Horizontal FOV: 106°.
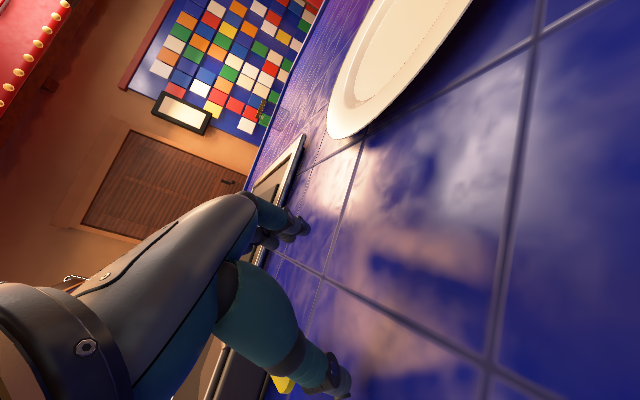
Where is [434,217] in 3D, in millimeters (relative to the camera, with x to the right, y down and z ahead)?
(68, 10, 144)

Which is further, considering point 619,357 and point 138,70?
point 138,70

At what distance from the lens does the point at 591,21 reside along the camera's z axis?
0.106 m

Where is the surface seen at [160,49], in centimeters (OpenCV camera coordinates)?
(-210.4, -198.5, 319.2)

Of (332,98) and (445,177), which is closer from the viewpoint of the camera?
(445,177)

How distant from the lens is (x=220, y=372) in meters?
0.253

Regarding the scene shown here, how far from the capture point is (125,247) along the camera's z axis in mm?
2924

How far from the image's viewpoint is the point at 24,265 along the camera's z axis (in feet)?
8.454

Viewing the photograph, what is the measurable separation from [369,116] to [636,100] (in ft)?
0.574

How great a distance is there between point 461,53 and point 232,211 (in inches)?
7.63

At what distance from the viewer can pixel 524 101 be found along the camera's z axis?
4.74 inches

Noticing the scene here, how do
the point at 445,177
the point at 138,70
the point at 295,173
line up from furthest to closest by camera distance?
the point at 138,70 > the point at 295,173 > the point at 445,177

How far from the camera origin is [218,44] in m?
3.445

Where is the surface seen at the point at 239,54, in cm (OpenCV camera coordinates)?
(-118.1, -213.4, 355.0)

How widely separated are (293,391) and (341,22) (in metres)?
0.870

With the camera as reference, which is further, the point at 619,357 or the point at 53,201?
the point at 53,201

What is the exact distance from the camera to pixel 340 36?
2.139 feet

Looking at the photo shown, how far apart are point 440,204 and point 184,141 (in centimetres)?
373.5

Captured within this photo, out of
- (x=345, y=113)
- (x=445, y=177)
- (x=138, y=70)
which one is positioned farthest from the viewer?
(x=138, y=70)

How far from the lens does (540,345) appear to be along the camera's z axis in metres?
0.083

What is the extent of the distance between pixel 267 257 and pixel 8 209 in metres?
3.815

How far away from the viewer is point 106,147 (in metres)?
2.848

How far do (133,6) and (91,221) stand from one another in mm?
2800
